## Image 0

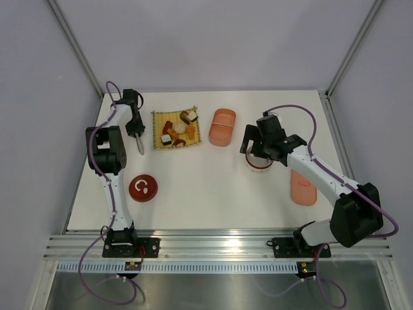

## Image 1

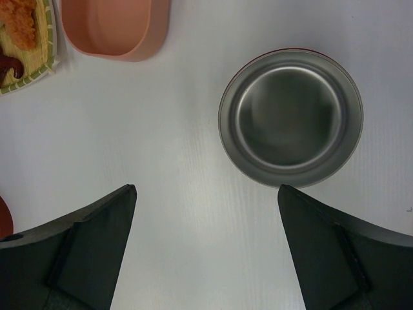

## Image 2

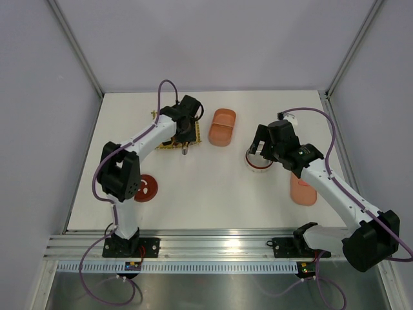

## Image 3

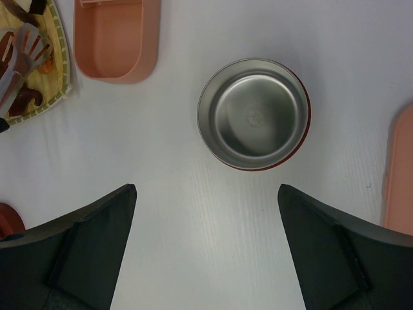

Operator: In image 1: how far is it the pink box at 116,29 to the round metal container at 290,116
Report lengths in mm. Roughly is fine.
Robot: 210
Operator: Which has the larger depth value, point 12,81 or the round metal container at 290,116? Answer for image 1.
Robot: point 12,81
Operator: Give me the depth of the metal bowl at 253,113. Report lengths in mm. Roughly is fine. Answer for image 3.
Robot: 295
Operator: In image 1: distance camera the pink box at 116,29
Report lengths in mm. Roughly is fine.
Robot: 276
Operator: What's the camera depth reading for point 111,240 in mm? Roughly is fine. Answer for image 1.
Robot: 114
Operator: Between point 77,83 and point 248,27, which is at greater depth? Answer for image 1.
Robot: point 77,83
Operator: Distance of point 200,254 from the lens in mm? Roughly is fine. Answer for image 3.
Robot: 338
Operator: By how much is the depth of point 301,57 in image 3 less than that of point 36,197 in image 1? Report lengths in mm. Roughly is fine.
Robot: 87
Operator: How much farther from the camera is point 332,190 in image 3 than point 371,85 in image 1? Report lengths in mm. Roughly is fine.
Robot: 59
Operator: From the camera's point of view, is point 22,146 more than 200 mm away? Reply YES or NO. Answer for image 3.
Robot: YES
